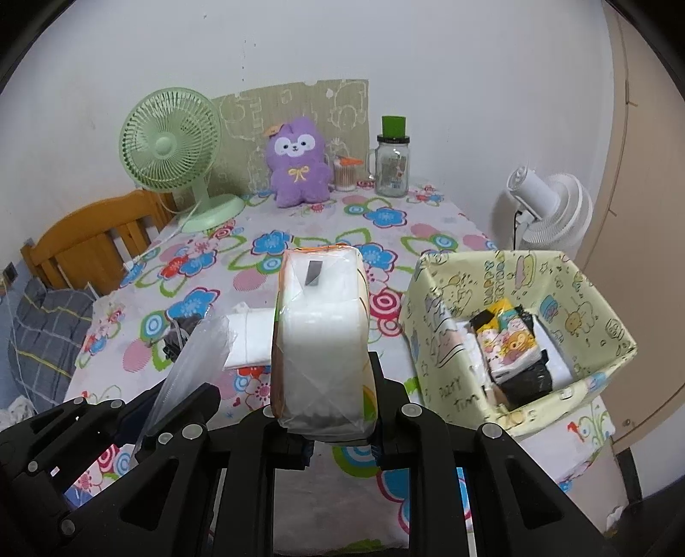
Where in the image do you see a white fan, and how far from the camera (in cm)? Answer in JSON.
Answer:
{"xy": [548, 210], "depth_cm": 55.5}

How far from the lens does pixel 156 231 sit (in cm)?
66.2

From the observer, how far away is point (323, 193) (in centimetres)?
55.2

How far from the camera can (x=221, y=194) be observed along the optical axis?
64.6cm

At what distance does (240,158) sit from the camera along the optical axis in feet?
1.939

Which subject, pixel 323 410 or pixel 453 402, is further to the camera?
pixel 453 402

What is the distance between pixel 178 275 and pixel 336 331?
435 millimetres

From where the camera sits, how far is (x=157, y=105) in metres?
0.293

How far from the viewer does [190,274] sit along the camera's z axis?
1.292 feet

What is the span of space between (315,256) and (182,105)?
0.482 metres

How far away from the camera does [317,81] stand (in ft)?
1.588

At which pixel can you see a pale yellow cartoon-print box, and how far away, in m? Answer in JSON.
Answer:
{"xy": [445, 343], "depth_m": 0.162}

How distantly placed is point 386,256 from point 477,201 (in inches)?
22.26

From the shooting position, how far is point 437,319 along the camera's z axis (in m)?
0.176

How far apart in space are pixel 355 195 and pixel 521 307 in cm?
45.1

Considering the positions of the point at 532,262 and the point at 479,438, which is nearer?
the point at 479,438

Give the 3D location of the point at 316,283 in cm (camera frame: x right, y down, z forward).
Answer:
(-0.7, -0.3, 7.2)

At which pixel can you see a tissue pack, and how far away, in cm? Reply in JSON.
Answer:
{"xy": [321, 321], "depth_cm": 6.4}

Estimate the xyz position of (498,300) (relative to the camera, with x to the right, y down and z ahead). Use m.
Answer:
(0.173, 0.008, 0.252)

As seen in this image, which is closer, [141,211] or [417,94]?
[417,94]
